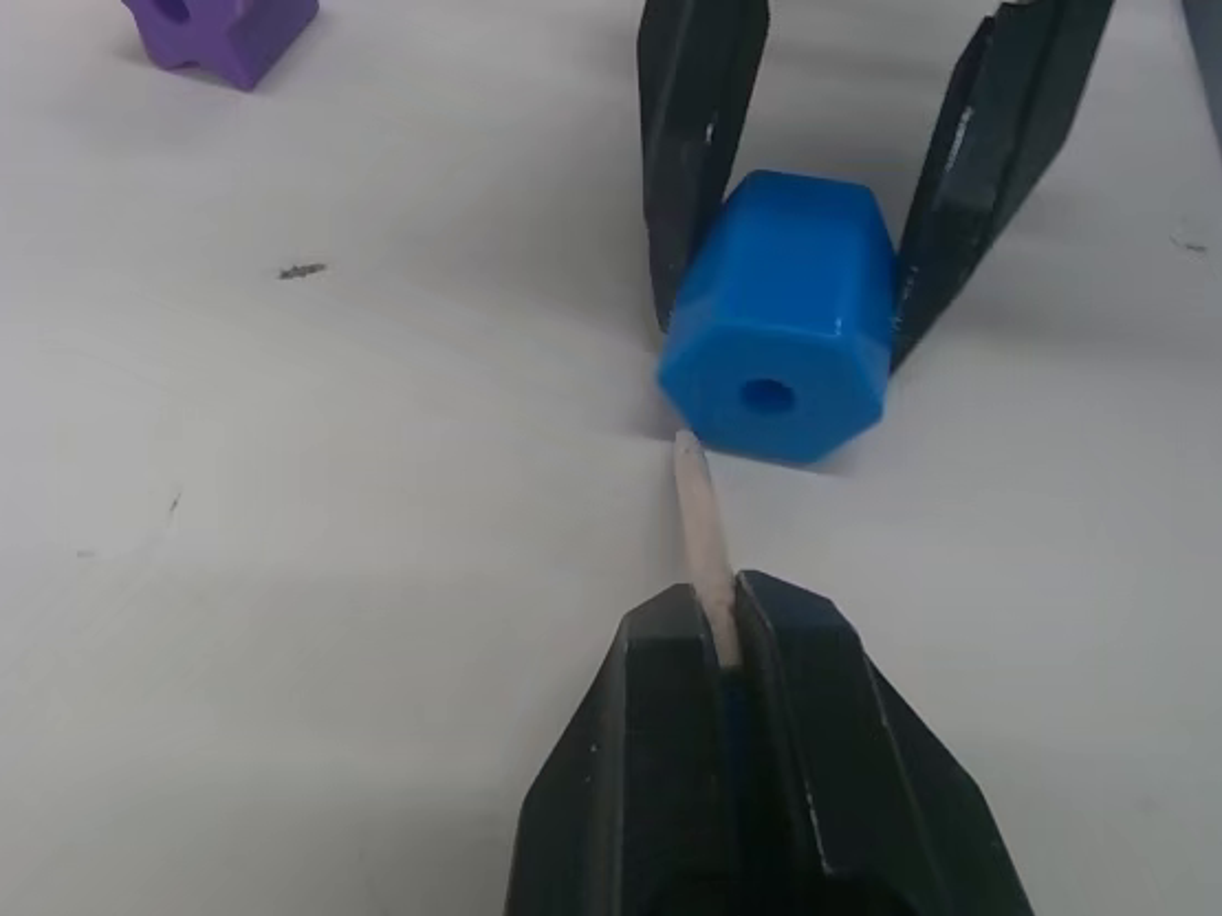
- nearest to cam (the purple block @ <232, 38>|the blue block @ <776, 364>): The blue block
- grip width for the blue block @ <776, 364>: 2.8 centimeters
